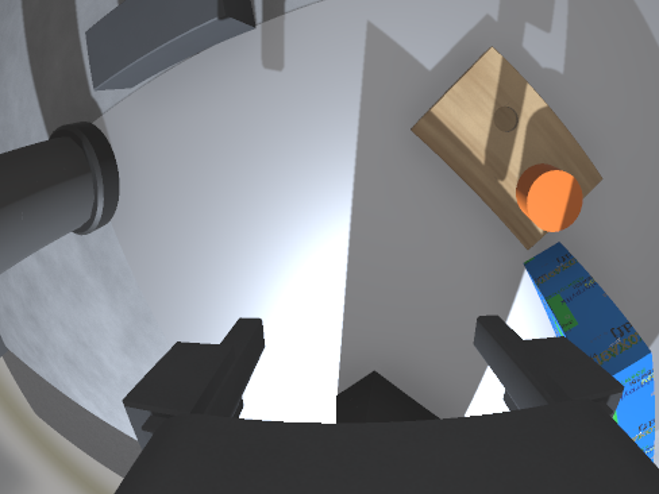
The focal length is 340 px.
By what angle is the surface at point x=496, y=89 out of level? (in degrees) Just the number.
0
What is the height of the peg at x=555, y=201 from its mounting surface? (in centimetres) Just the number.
1.8
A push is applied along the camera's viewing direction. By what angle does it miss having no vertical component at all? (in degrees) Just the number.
63
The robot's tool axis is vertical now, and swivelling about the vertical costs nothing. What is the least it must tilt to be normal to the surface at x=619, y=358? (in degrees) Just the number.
90
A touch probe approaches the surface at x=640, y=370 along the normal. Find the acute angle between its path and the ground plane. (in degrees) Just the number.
90
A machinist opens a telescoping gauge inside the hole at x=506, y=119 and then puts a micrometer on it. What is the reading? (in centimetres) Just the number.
1.3
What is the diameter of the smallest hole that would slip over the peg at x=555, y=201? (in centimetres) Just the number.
2.9
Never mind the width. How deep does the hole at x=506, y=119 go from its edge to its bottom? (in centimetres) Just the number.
0.4
